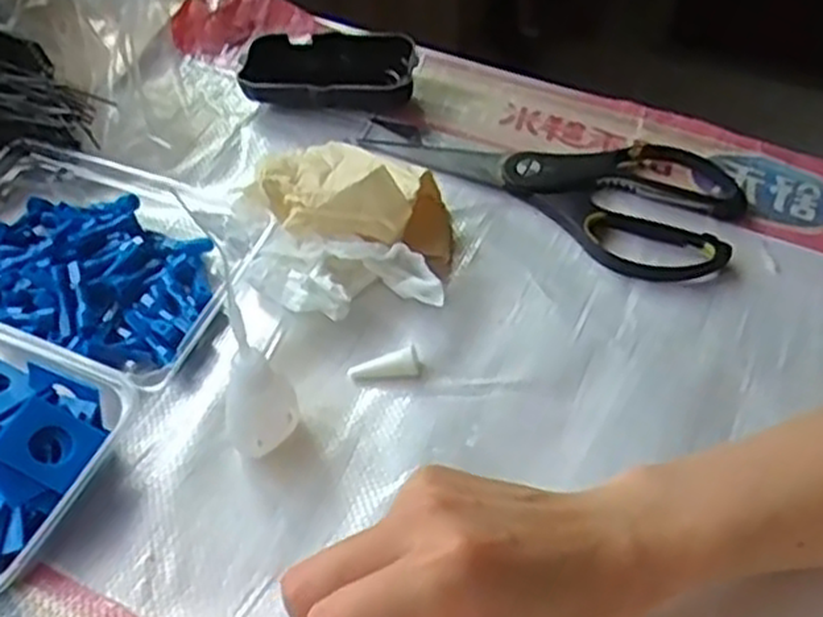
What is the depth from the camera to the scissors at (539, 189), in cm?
49.5
